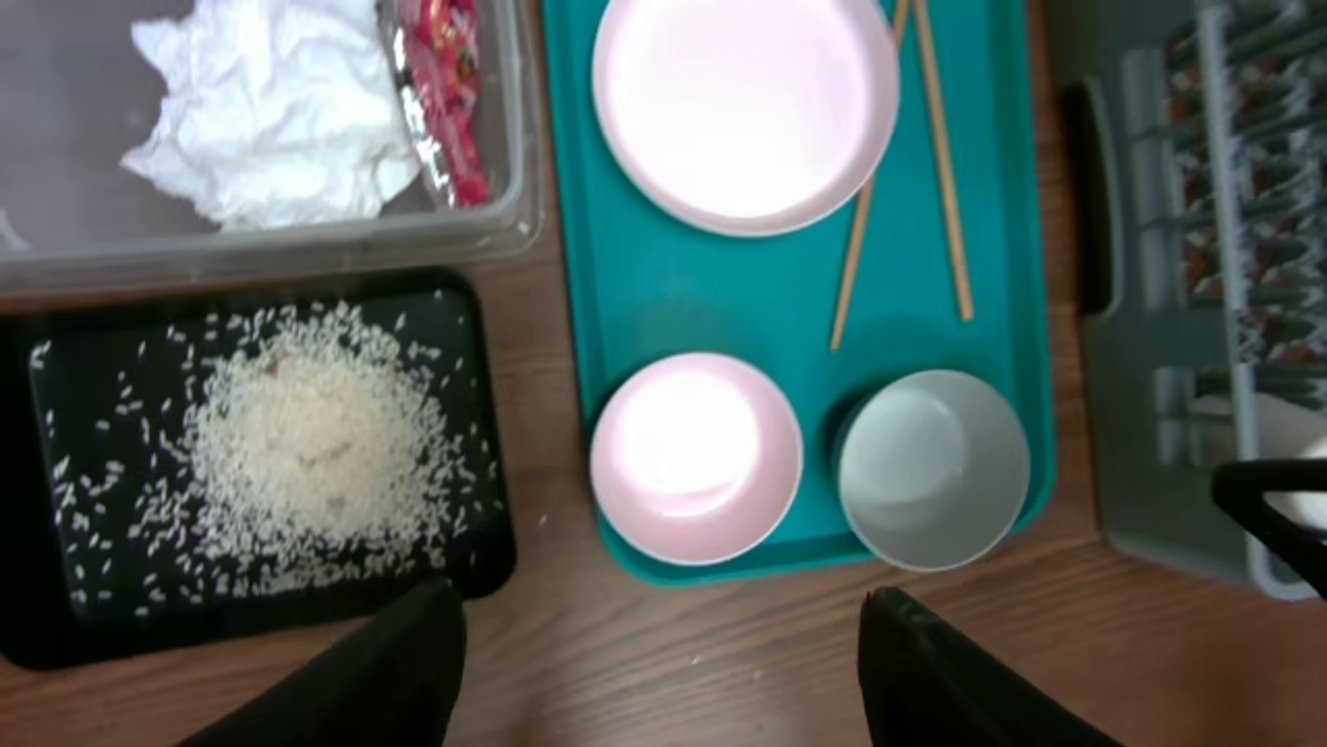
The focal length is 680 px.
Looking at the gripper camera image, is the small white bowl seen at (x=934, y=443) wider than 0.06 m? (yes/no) yes
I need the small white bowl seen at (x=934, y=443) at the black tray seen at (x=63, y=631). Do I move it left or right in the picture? left
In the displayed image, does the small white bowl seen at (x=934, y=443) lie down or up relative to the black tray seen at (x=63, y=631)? up
